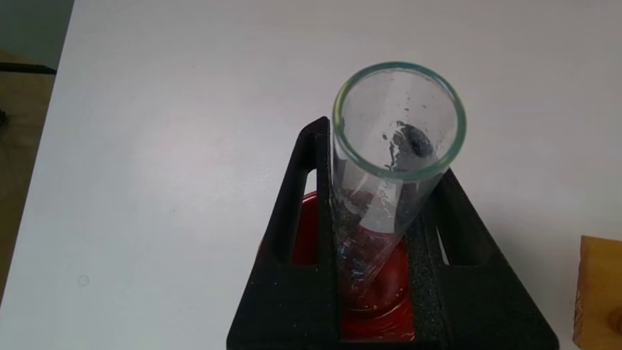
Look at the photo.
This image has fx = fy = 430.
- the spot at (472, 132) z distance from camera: 27.7 cm
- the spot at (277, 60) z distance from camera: 31.0 cm
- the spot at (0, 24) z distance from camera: 59.8 cm
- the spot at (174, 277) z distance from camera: 31.0 cm
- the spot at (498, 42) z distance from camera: 27.7 cm
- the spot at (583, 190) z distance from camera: 25.8 cm
